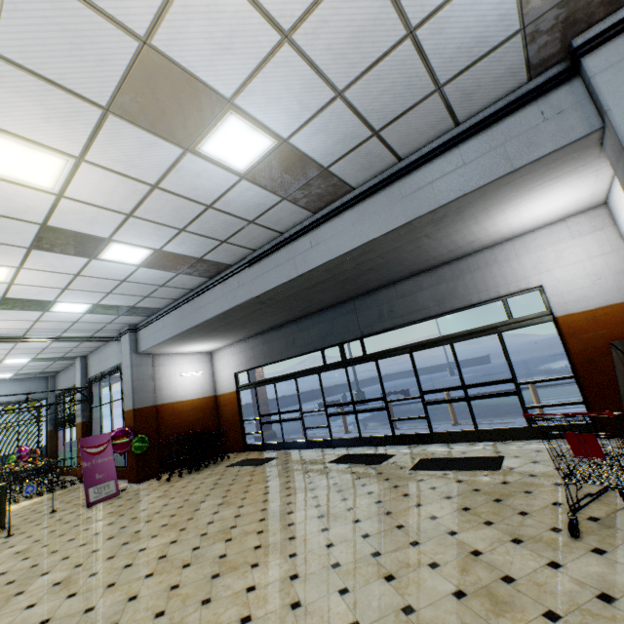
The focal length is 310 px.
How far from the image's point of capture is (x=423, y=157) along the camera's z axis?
4.71 meters

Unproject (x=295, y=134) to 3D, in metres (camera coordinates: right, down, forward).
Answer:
(-0.21, -2.31, 4.05)

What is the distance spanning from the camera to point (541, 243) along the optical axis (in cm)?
622

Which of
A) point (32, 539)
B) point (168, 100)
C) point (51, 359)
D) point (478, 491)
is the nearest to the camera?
point (168, 100)

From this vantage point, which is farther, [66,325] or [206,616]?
[66,325]

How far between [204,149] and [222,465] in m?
9.07

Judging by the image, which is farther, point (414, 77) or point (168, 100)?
point (414, 77)

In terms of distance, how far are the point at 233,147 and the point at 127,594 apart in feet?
17.9

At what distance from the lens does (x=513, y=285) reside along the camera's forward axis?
6477 millimetres

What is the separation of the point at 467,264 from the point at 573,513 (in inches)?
202

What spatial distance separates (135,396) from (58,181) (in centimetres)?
790

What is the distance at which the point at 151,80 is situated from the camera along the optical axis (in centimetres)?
306

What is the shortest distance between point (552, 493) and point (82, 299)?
32.7 ft

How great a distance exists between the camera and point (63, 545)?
17.9 ft

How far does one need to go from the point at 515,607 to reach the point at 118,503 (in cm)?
853

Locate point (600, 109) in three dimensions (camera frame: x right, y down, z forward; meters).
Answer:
(3.16, -2.22, 3.42)

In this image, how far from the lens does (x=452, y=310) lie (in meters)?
7.20

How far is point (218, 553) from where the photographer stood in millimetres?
4043

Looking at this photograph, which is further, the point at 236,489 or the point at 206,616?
the point at 236,489

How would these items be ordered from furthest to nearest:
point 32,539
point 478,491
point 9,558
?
point 32,539, point 9,558, point 478,491

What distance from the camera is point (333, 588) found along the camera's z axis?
2.91 meters

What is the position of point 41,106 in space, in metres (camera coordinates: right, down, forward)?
(-2.69, -2.04, 3.11)

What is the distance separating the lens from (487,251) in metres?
6.82
